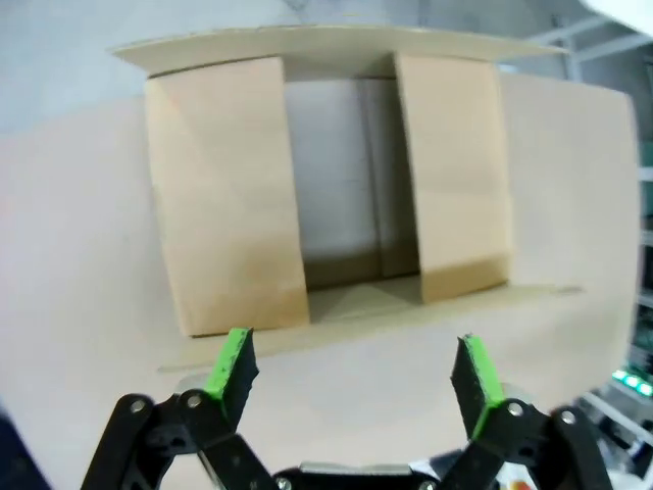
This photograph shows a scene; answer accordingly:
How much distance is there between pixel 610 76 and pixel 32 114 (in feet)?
9.116

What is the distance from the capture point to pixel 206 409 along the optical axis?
0.308 feet

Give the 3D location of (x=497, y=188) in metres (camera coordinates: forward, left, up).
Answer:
(0.354, -0.177, 0.065)

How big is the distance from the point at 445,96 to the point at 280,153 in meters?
0.170

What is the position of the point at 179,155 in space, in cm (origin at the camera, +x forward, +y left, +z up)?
(29.7, 12.9, 8.3)

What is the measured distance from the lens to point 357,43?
273 mm

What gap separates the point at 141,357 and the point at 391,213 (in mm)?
372

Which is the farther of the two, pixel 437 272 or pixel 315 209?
pixel 315 209

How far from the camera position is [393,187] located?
44.5 cm

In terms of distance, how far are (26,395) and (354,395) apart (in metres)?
0.512

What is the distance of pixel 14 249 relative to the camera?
0.370 metres

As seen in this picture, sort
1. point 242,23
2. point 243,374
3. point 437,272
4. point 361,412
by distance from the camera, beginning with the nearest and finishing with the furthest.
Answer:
point 243,374 < point 437,272 < point 361,412 < point 242,23

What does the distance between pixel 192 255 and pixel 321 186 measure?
0.181 metres

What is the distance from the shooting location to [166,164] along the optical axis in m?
0.297

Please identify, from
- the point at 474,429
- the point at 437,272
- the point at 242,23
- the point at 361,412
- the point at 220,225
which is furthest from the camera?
the point at 242,23

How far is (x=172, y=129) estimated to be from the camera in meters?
0.293

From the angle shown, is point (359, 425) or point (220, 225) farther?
point (359, 425)

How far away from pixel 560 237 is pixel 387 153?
0.325 metres

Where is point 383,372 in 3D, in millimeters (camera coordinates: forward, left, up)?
(492, -78, -169)

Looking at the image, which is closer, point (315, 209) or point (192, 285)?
point (192, 285)

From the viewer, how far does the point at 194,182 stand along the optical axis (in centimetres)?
30.4

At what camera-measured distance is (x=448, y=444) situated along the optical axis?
54.5cm

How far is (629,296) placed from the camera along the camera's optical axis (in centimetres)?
57.6
